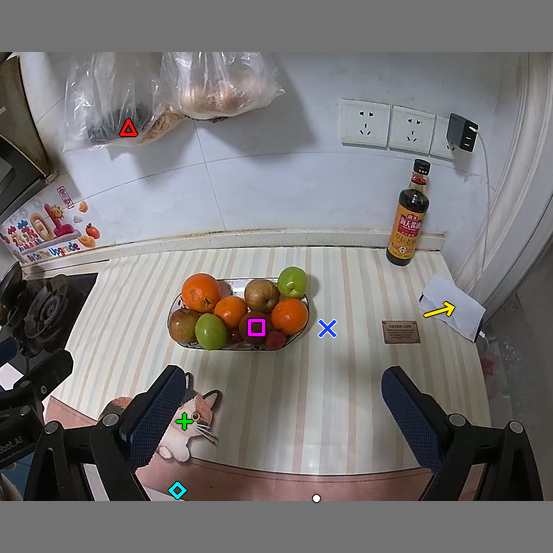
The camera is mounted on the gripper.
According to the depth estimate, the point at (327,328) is 430 millimetres from the camera.
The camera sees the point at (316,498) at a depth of 239 millimetres.
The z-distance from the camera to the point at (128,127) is 287 millimetres.
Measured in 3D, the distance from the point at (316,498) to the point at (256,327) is 294 millimetres.
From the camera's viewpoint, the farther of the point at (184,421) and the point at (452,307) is the point at (452,307).
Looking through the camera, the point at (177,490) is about 253 millimetres away.
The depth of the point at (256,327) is 389 millimetres.
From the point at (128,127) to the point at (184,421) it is 498 millimetres.
